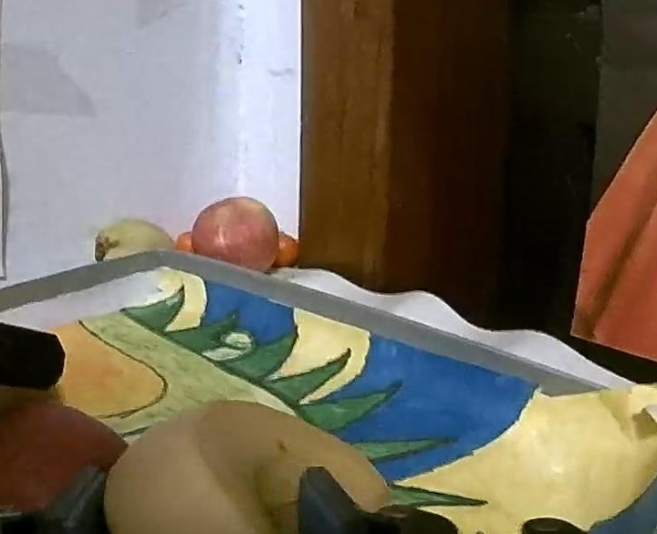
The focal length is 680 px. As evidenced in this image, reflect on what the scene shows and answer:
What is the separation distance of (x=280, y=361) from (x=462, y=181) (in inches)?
11.71

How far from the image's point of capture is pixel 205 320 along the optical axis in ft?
1.380

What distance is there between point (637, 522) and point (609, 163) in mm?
460

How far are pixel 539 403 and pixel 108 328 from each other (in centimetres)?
25.8

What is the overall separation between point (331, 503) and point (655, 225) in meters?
0.575

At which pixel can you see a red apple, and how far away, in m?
(31, 449), 0.166 m

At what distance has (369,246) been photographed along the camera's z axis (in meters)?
0.522

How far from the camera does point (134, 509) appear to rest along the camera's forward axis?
0.117 metres

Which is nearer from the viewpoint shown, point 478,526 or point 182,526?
point 182,526

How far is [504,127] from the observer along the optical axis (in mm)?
653

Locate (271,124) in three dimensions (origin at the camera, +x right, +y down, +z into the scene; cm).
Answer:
(-4.4, -11.6, 55.0)

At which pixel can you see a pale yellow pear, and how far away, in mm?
(195, 495), 118 mm

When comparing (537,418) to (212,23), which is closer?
(537,418)

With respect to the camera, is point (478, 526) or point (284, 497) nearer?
point (284, 497)

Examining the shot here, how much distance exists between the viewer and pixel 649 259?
1.972 ft

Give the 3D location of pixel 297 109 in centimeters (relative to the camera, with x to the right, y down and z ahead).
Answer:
(-2.2, -12.4, 53.3)

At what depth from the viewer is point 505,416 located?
1.031 feet

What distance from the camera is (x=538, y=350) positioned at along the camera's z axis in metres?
0.398

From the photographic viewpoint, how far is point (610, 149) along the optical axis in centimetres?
59.9
